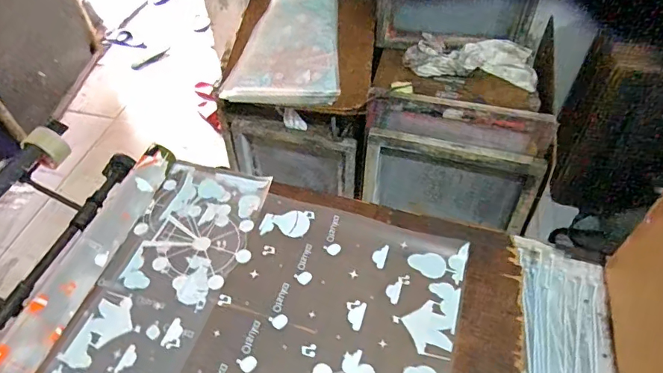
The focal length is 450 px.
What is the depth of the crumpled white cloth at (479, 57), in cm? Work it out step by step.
Edges: (402, 56), (537, 76)
True size ≈ 42.6 cm
Size in pixels = √((537 - 402)² + (76 - 56)²) = 136 px
Distance from the camera = focal length × true size / size in pixels = 450 × 42.6 / 136 = 141.0 cm
